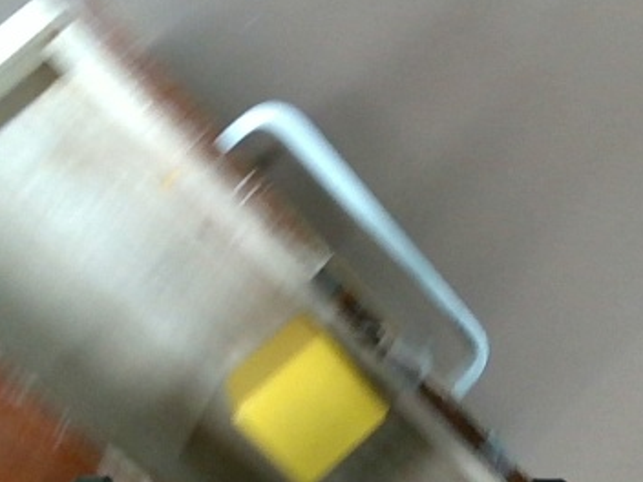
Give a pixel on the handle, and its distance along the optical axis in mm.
[366, 227], 475 millimeters
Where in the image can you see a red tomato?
I can't answer that: there isn't a red tomato in the photo.
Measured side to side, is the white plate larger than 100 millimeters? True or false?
I can't tell, because I don't see any white plate.
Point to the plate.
I don't see the plate anywhere in the frame.
